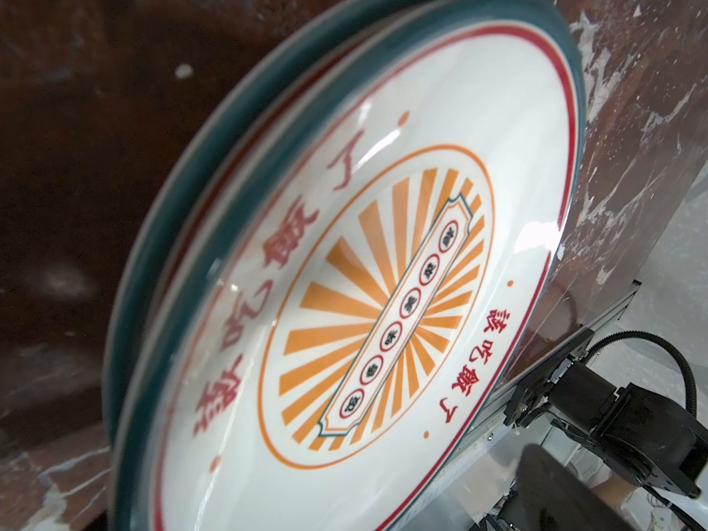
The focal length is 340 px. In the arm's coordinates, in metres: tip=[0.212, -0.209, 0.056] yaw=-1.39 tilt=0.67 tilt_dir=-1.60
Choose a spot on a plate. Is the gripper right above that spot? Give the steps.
Plate: at (331, 343)
Where the gripper would land: (306, 400)
Offset right in the image ≈ 0.012 m
Offset up in the image ≈ 0.016 m
Image right, in the arm's axes = (cos(yaw), sin(yaw)) = (cos(-1.39), sin(-1.39)) = (0.180, -0.984)
Image up, in the arm's axes = (-sin(yaw), cos(yaw)) = (0.984, 0.180)
Move = offset right * image right + offset up * image up = 0.012 * (0.180, -0.984) + 0.016 * (0.984, 0.180) = (0.018, -0.009) m
Target = tip + move = (0.212, -0.209) + (0.018, -0.009) = (0.230, -0.218) m
Length of the move = sqrt(0.018^2 + (-0.009)^2) = 0.02012 m
Lined up (within 0.02 m)? 0.02012 >= 0.02, so no
